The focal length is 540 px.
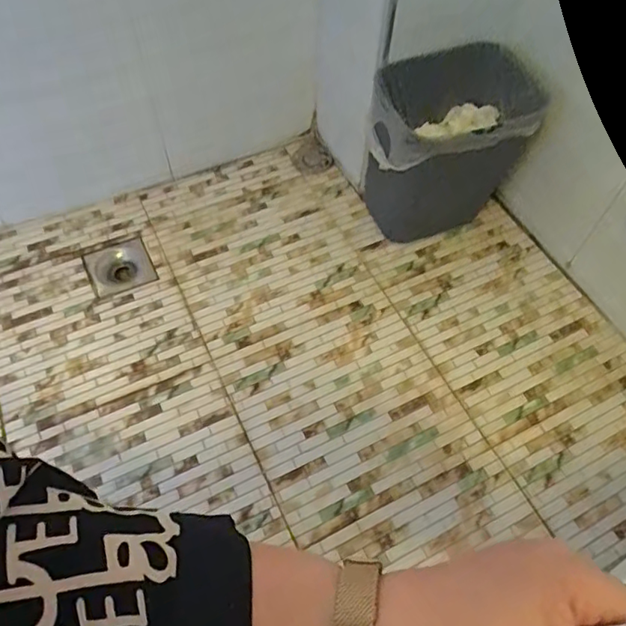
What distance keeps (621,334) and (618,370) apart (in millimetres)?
71

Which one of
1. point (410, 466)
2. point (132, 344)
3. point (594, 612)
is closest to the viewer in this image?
point (594, 612)

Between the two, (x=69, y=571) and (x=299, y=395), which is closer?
(x=69, y=571)

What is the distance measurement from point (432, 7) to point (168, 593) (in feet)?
2.529

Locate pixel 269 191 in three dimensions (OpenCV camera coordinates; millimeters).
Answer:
(-80, -225, 998)

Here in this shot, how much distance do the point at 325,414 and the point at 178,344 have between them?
0.250 meters

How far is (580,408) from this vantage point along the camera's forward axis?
31.11 inches

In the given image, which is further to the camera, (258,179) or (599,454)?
(258,179)

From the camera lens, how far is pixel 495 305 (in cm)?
88.7

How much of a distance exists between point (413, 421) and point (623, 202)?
43.9 centimetres

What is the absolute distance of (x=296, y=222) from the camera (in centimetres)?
95.9

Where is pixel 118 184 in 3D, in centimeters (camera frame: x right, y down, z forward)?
(-37.2, -24.6, 103.4)

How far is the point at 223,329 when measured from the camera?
83.7 cm

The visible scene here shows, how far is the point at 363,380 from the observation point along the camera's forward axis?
0.803 metres

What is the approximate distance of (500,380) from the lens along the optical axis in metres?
0.813

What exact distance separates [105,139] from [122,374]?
0.411m

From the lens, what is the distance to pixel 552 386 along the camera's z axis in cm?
81.0

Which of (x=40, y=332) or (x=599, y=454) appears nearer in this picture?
(x=599, y=454)

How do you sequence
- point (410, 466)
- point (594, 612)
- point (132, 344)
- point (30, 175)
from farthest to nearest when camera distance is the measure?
point (30, 175), point (132, 344), point (410, 466), point (594, 612)

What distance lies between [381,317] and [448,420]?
0.193 metres

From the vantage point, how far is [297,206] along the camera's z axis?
980 millimetres

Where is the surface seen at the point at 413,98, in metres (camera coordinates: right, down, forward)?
(0.155, -0.330, 0.829)

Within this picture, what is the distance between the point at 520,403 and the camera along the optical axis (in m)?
0.795
